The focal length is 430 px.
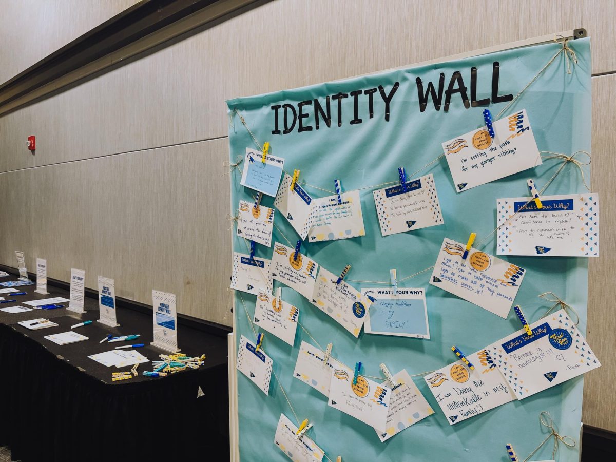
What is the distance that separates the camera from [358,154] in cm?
116

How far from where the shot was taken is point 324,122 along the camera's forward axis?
1.23m

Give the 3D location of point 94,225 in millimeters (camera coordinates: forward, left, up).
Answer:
(2967, 1487, 41)

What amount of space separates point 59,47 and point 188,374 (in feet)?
8.94

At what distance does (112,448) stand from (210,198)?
1.13 meters

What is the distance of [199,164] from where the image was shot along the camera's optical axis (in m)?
2.15

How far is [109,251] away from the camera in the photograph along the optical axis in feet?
9.28

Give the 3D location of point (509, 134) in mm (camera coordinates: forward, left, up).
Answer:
(934, -442, 211)

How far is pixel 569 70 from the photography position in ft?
2.88

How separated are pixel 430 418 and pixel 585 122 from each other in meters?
0.76

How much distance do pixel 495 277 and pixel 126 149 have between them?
2340 mm

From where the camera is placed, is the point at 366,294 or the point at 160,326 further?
the point at 160,326

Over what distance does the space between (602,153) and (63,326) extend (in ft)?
8.05

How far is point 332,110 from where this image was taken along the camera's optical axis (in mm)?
1205

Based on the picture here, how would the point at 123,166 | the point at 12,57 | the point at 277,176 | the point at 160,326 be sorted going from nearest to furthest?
the point at 277,176, the point at 160,326, the point at 123,166, the point at 12,57

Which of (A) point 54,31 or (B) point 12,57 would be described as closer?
(A) point 54,31

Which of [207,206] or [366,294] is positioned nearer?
[366,294]

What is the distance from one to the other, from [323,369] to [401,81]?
82 centimetres

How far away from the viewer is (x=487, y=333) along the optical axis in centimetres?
98

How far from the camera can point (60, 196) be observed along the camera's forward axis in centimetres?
334

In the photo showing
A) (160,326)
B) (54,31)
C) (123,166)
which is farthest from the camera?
(54,31)

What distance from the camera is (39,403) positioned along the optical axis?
78.8 inches

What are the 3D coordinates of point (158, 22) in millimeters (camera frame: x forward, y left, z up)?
(2227, 781, 1089)
